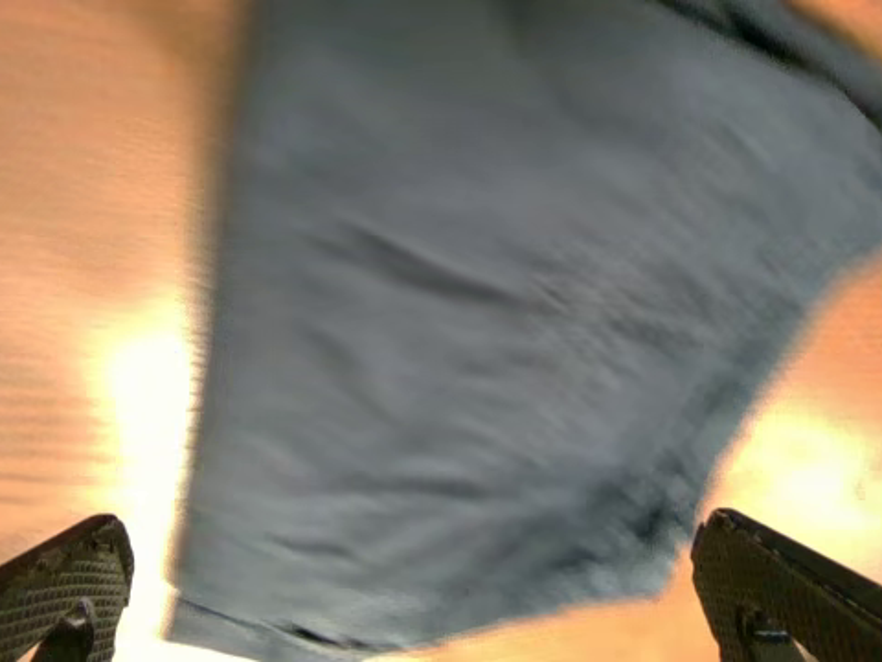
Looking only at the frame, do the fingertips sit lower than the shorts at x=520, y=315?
yes
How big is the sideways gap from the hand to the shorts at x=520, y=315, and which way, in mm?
44 mm to the right
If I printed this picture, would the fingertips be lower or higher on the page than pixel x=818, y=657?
higher
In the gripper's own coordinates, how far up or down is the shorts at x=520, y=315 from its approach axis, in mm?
29 mm down
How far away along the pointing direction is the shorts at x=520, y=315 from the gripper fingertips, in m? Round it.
0.15 m
